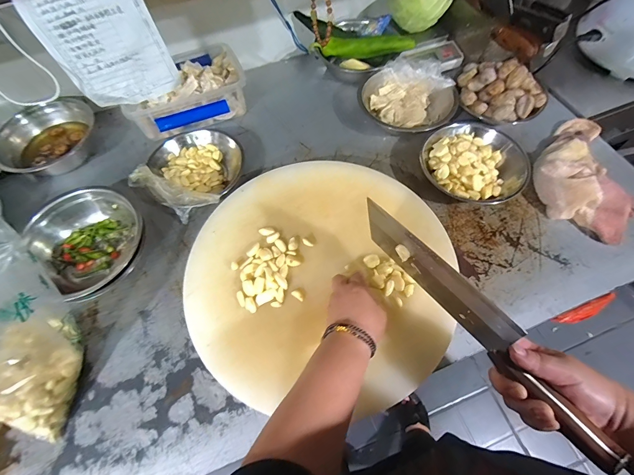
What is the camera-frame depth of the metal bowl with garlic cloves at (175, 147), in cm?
61.9
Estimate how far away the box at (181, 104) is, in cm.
70.0
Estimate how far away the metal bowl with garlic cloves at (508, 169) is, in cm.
60.3
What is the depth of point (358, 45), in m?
0.691
